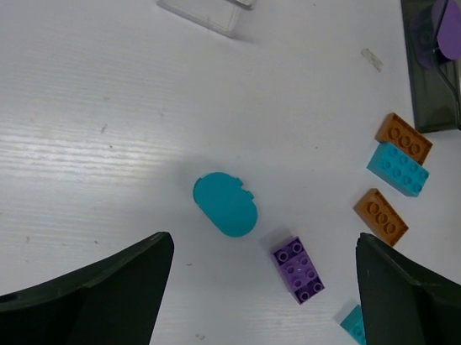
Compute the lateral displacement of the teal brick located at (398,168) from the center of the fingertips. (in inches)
5.5 inches to the right

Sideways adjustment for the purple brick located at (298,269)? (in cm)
3.5 centimetres to the right

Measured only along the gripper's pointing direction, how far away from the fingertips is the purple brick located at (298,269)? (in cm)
7.6 centimetres

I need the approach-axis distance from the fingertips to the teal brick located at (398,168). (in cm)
16.9 centimetres

